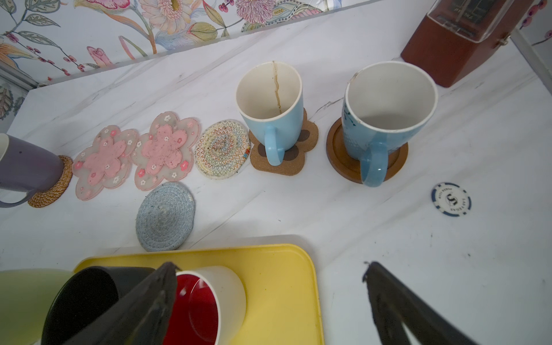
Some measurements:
For the dark wooden coaster at (346, 164), what's the left/right correction for the gripper?
Answer: right: 11.5 cm
Sideways, where's the grey coaster at (167, 207) compared to the fingertips?
Answer: left: 16.5 cm
Moving forward 5 cm along where it's aimed, does the hand stay short of the poker chip at (451, 199)? Reply YES or NO.
Answer: YES
Measure the sideways offset of the poker chip at (451, 199) from the jaws.
Answer: right: 23.3 cm
What is the depth gap between the gripper fingertips and the grey coaster at (167, 207), along the approach direction only?
Answer: 19.5 cm
